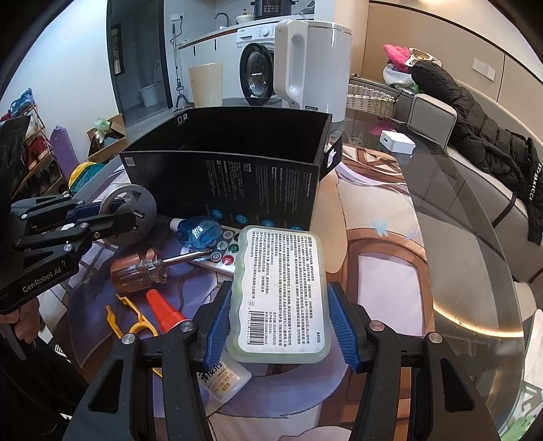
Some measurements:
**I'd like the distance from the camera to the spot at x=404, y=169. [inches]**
The depth is 10.4 inches.

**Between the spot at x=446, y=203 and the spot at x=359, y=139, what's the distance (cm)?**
Roughly 18.4 centimeters.

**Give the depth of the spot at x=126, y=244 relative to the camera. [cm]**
Depth: 15.0 centimeters.

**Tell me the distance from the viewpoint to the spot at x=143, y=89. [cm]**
Roughly 215.4 centimeters.

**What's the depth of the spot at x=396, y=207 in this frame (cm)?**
That's 19.9 centimeters.

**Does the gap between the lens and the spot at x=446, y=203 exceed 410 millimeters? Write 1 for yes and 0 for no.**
0

